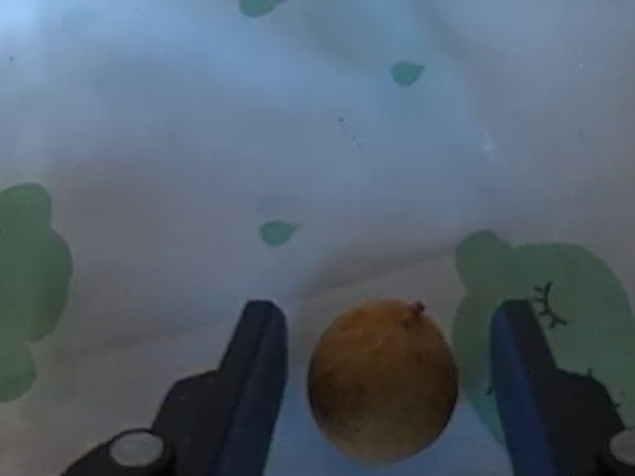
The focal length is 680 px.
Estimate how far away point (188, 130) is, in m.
0.164
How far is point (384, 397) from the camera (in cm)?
9.8
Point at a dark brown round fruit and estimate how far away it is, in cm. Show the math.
Location: (384, 385)
Opposite edges: (312, 412), (451, 352)
Size in pixels = sqrt((451 - 312)^2 + (412 - 352)^2) = 151 px
Actual size ≈ 2.4 cm
Distance = focal length * actual size / size in pixels = 680 * 2.4 / 151 = 10.8 cm
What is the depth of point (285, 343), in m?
0.113
